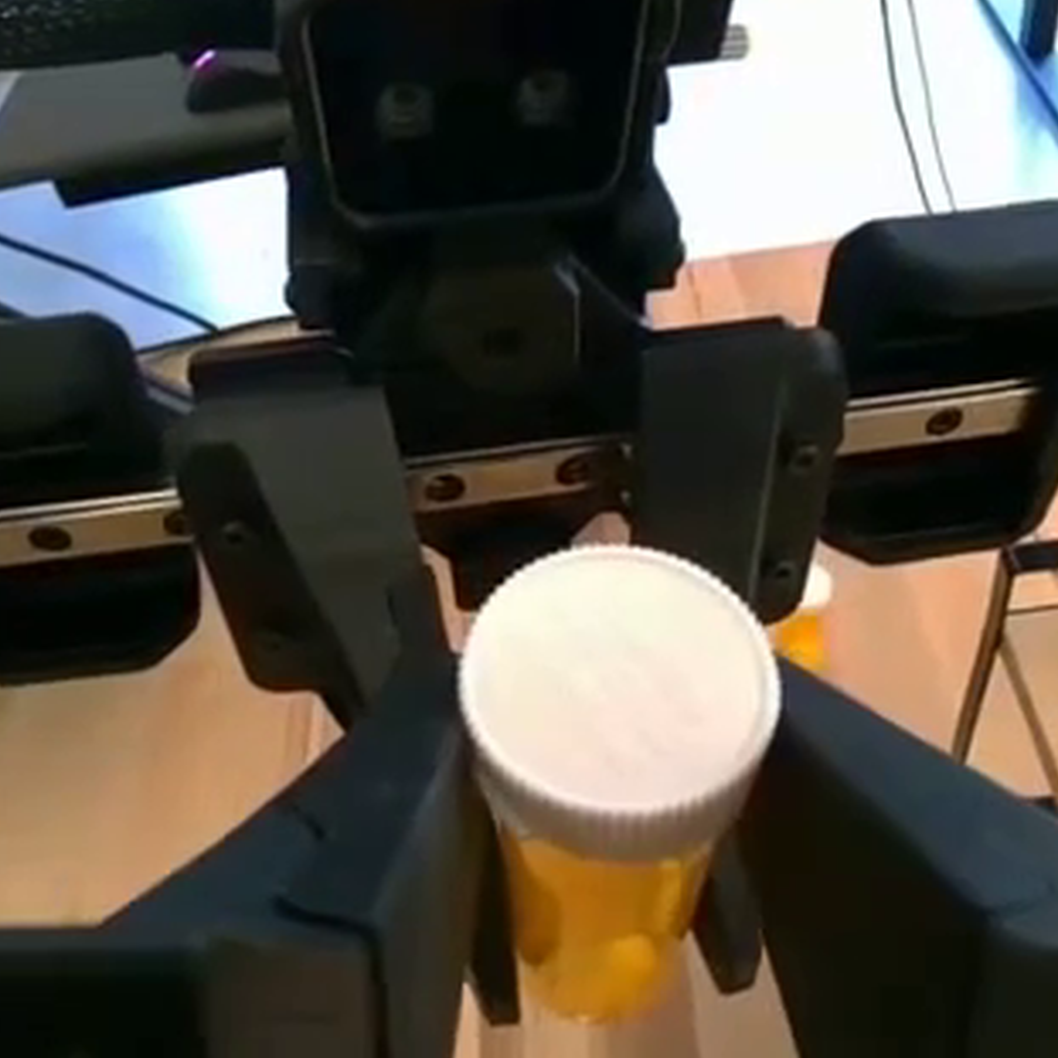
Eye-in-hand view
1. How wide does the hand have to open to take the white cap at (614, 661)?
Approximately 2.5 centimeters.
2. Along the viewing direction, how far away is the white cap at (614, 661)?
Approximately 8.8 centimeters.
